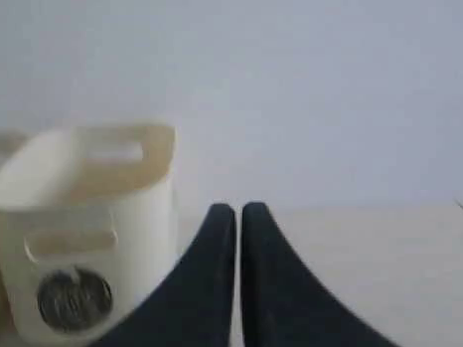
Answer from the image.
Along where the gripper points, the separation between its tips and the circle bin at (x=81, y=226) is 27.2 cm.
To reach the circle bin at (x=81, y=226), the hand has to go left.
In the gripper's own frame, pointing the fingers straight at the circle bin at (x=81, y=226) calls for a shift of 14.0 cm to the left and 18.1 cm down.
